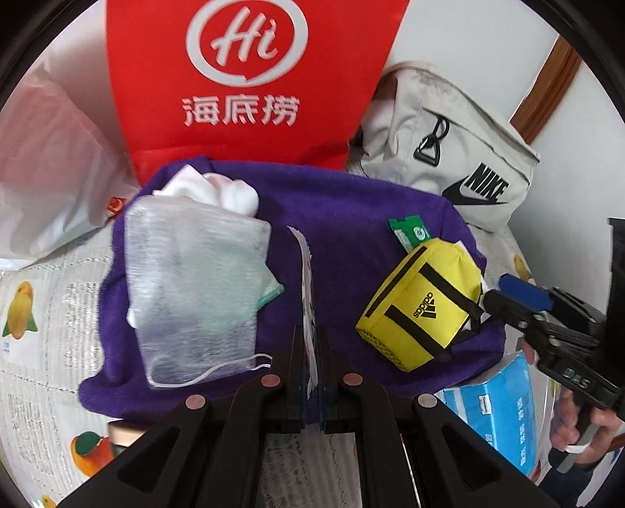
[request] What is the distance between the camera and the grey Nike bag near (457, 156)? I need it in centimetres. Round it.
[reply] Around 22 cm
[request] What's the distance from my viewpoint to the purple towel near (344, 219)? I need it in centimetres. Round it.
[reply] Around 24 cm
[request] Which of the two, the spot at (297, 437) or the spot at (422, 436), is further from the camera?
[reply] The spot at (297, 437)
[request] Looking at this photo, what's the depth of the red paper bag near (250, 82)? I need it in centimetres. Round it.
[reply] Around 14 cm
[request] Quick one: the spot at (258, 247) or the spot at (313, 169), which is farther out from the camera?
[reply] The spot at (313, 169)
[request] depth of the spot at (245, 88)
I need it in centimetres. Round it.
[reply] Around 14 cm
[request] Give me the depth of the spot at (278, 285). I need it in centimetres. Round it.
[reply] Around 18 cm
